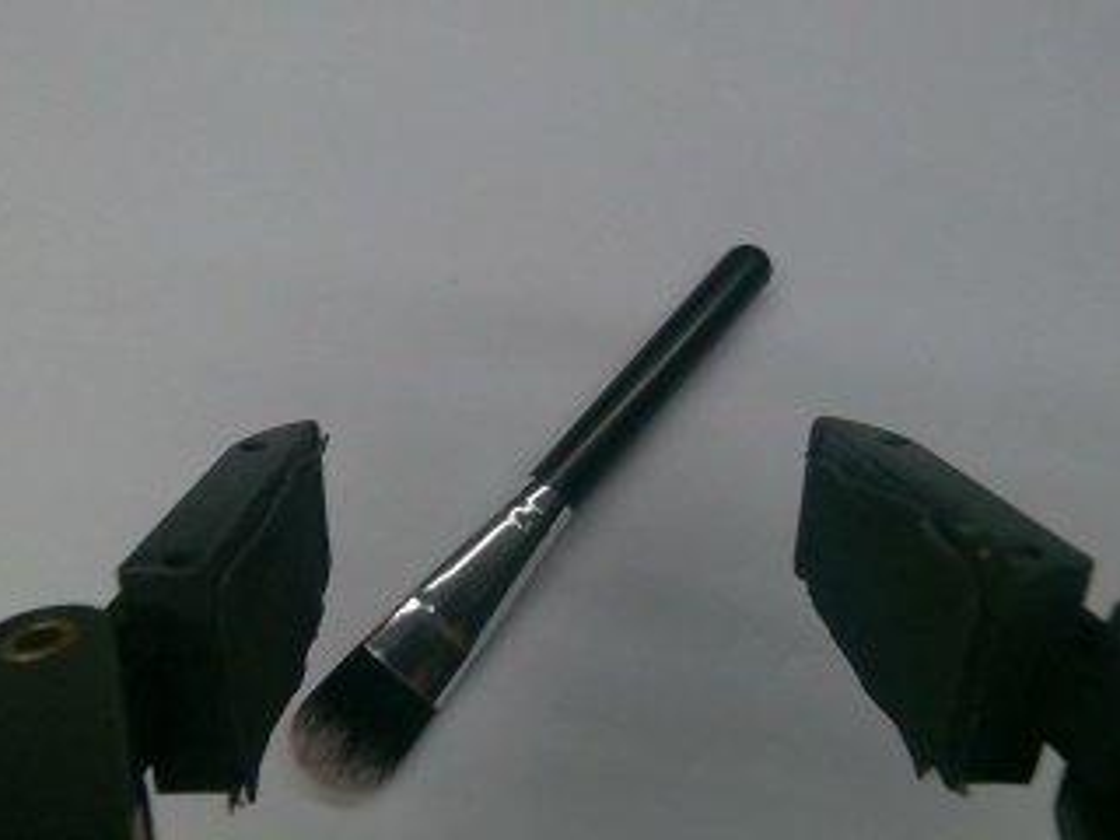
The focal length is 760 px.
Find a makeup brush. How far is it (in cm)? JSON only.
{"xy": [369, 708], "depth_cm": 14.4}
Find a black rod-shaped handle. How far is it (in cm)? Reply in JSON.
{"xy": [568, 470], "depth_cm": 15.6}
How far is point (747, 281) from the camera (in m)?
0.169
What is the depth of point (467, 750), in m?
0.144
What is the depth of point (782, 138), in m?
0.194
